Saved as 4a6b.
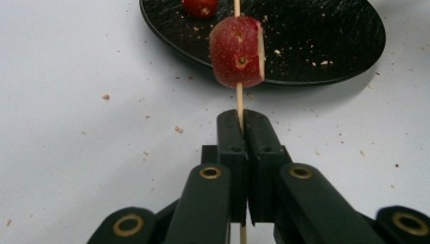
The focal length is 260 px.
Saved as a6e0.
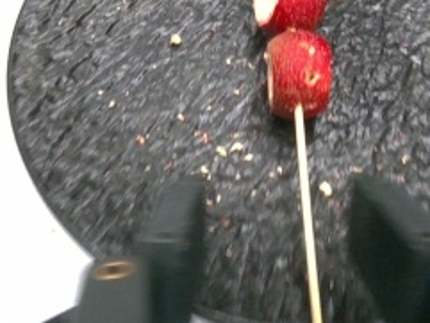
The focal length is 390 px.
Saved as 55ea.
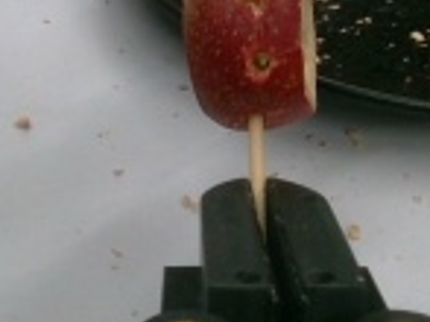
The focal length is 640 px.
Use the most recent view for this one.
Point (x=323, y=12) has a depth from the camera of 21.7 centimetres.
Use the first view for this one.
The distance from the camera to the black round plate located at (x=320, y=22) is 23.2 centimetres.
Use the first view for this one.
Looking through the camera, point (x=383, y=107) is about 18.9 centimetres away.
